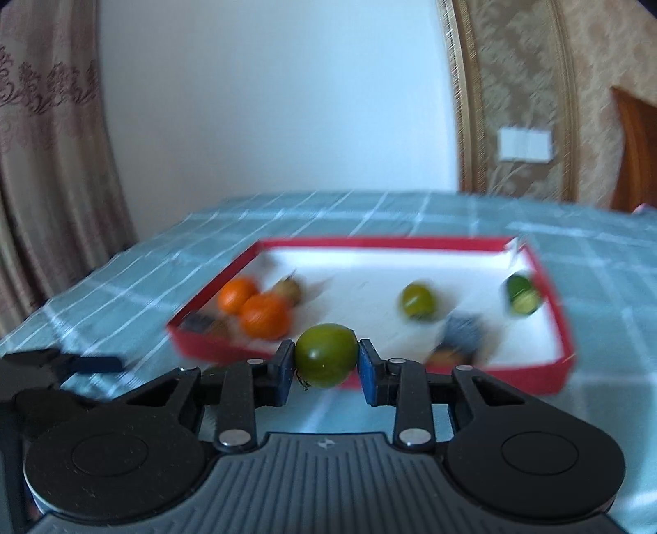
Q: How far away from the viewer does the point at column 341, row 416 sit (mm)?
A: 183
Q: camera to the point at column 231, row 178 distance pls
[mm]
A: 954
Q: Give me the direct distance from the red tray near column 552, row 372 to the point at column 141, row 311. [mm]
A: 418
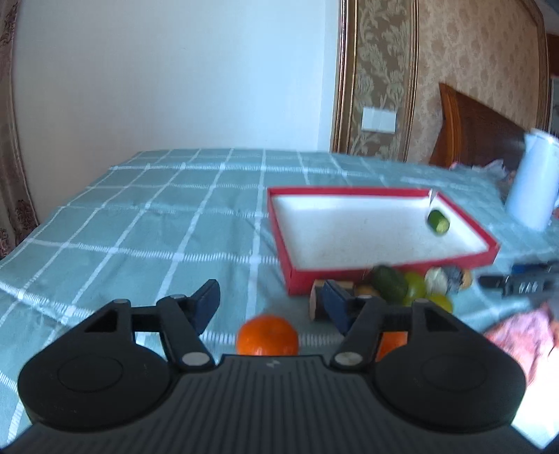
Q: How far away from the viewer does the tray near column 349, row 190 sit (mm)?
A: 398
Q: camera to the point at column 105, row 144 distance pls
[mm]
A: 757
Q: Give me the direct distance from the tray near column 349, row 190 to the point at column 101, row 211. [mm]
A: 403
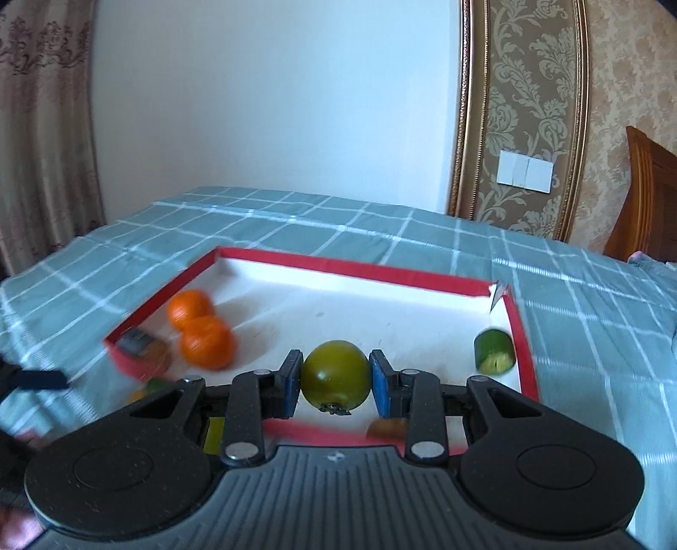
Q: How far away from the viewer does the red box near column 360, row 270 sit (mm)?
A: 320
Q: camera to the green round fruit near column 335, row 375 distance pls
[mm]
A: 121
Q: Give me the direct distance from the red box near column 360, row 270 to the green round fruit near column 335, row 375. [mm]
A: 207
